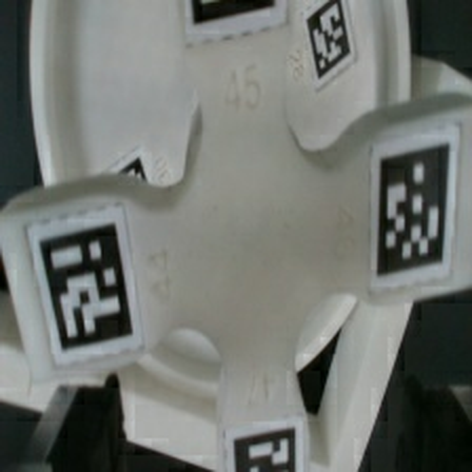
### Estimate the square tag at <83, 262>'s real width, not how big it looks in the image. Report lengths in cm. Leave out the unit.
2.4

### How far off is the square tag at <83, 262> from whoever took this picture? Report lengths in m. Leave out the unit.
0.088

